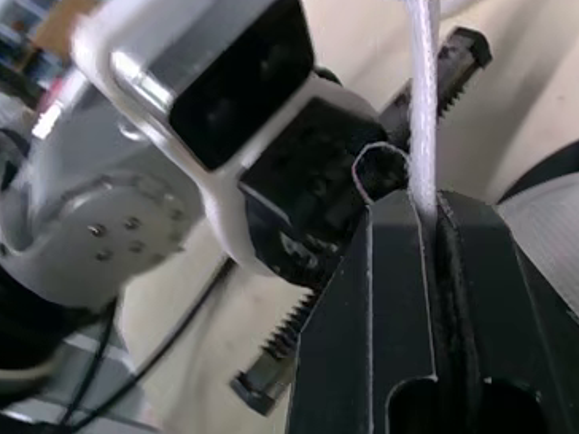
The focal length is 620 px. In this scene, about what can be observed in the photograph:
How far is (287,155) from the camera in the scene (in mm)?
167

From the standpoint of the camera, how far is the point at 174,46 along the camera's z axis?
0.130m

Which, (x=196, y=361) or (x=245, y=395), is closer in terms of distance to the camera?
(x=245, y=395)

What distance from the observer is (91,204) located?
0.221 metres

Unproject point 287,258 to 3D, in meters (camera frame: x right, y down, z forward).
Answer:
(0.000, 0.012, 0.186)

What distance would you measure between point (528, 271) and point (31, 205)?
198mm

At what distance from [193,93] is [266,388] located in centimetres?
9.0

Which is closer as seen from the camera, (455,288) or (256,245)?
(455,288)

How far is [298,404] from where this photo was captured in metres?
0.063

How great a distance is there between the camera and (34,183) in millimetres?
229

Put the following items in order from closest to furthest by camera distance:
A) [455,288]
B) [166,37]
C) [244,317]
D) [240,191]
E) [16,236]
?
[455,288], [166,37], [240,191], [16,236], [244,317]

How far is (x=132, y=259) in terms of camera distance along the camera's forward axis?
0.245 metres

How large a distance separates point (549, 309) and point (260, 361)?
0.421 ft

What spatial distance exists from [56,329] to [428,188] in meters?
0.208

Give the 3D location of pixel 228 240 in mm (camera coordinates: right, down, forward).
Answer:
(-18, 7, 193)

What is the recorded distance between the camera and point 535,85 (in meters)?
0.229

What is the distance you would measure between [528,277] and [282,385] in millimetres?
125

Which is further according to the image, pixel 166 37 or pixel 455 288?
pixel 166 37

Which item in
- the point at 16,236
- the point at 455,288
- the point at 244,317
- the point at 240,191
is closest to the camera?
the point at 455,288

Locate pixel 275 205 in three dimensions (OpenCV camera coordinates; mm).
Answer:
(-3, -3, 163)

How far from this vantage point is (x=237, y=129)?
157 mm

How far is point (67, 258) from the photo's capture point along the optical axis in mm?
235

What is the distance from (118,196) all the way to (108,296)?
5.7cm
